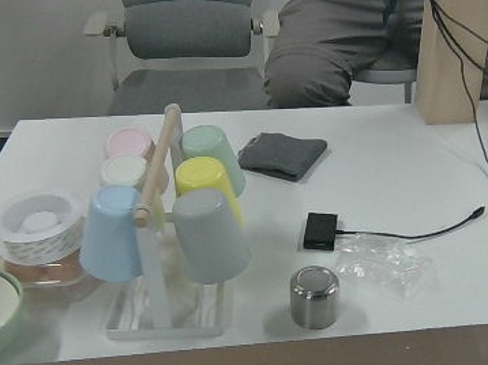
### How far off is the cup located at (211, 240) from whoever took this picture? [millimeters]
The depth is 643 millimeters.

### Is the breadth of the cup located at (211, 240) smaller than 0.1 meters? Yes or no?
yes

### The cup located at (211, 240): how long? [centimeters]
Looks like 10 centimeters.

